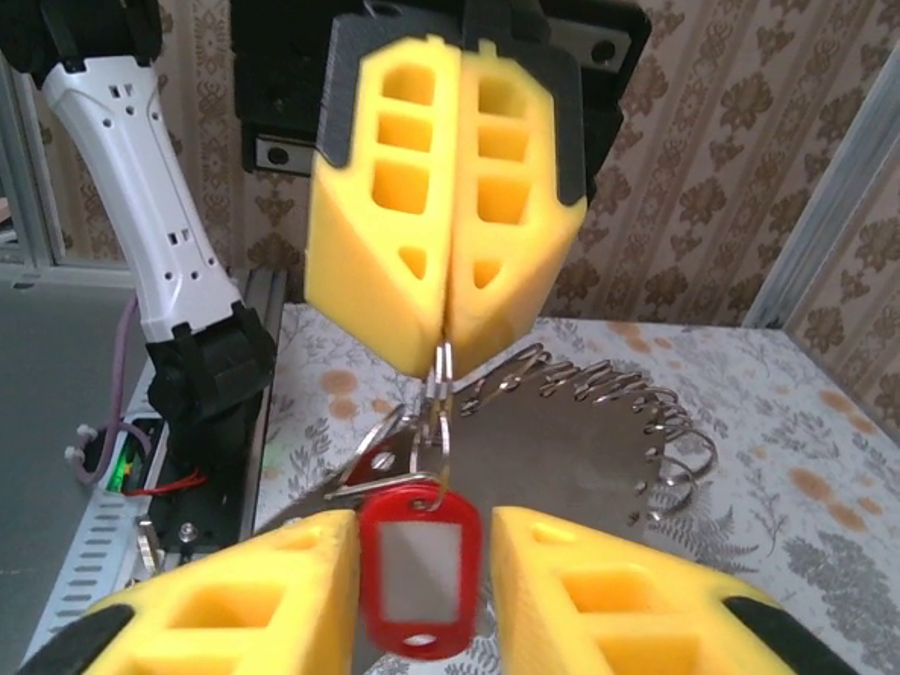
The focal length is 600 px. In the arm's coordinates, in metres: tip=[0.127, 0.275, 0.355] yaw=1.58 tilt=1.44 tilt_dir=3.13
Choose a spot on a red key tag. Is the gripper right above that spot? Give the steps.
Red key tag: at (419, 546)
Spot straight below the gripper: (426, 536)
Error right in the image: about 0.000 m
Error up in the image: about 0.000 m
Image right, in the arm's axes = (cos(yaw), sin(yaw)) = (cos(1.58), sin(1.58)) = (-0.009, 1.000)
Image up, in the arm's axes = (-sin(yaw), cos(yaw)) = (-1.000, -0.009)
Move = error right * image right + error up * image up = 0.000 * (-0.009, 1.000) + 0.000 * (-1.000, -0.009) = (0.000, 0.000) m
Goal = tip + move = (0.127, 0.275) + (0.000, 0.000) = (0.127, 0.275) m
Distance to move = sqrt(0.000^2 + 0.000^2) = 0.000 m
Lined up (within 0.02 m)? 0.000 < 0.02, so yes
